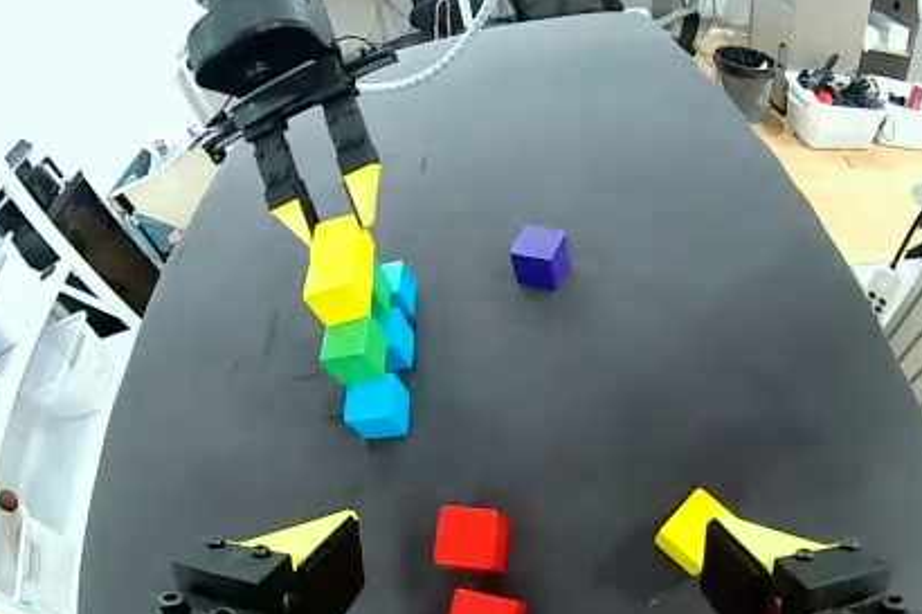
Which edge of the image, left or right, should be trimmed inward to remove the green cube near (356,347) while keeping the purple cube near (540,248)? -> left
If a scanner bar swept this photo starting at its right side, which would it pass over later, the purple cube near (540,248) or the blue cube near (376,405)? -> the blue cube
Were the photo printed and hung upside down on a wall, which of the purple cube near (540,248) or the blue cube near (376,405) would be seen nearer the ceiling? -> the blue cube
